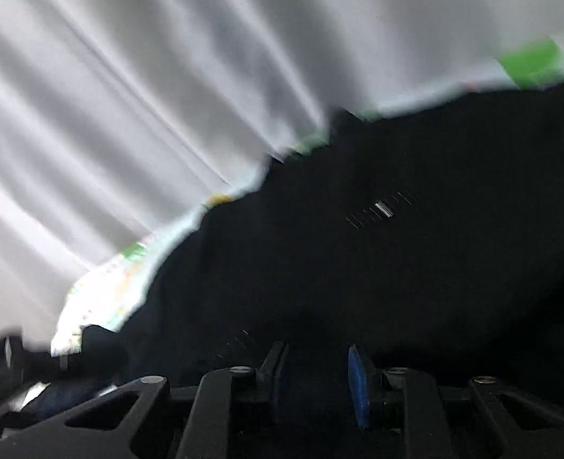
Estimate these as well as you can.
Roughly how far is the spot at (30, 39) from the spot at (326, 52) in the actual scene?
377 mm
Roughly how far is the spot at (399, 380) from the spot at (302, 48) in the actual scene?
360 mm
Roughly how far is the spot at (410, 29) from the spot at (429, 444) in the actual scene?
373 mm
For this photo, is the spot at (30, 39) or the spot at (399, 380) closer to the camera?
the spot at (399, 380)
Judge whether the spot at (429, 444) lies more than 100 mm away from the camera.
nope
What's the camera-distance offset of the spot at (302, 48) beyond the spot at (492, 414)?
310 mm
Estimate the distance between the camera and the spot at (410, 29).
339 mm
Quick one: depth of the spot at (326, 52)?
377 mm
